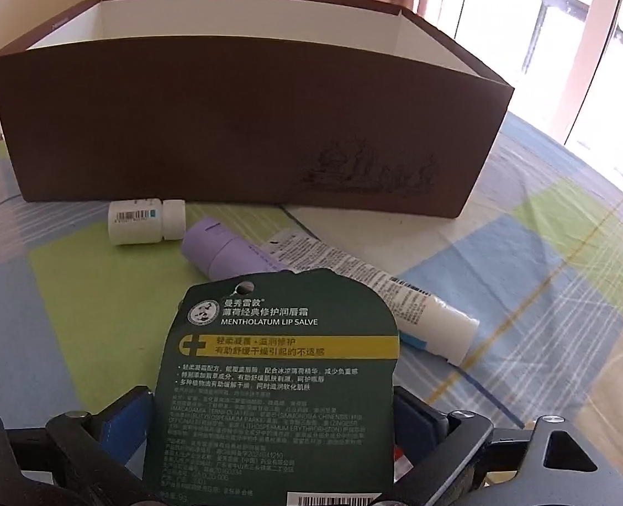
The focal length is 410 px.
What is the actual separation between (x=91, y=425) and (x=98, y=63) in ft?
0.67

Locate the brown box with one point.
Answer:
(248, 138)

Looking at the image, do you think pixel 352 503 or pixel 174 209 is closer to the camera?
pixel 352 503

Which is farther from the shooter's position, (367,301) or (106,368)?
(106,368)

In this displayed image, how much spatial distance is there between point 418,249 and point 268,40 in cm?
16.8

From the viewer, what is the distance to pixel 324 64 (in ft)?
0.73

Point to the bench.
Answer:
(574, 298)

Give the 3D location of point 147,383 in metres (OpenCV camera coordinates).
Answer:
(-0.077, 0.061, 0.177)

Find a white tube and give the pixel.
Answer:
(380, 291)

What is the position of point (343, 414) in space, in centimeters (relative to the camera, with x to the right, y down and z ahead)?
(1.1, 5.0, 12.2)

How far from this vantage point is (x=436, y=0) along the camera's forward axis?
4.390 ft

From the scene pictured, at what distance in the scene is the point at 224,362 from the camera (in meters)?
0.13

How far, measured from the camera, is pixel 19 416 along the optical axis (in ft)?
0.48

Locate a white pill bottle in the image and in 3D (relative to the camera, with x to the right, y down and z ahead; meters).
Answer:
[145,221], at (-0.097, -0.020, 0.230)

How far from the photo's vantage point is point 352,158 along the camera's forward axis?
0.27 meters

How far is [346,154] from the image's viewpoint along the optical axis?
10.59 inches

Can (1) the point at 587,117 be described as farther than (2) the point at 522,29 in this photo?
No

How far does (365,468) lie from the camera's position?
11.3 centimetres

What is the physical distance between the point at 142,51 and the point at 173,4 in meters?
0.24

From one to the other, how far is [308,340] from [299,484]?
4.8cm

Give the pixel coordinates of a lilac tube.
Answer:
(217, 252)

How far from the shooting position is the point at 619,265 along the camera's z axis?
32.4 centimetres
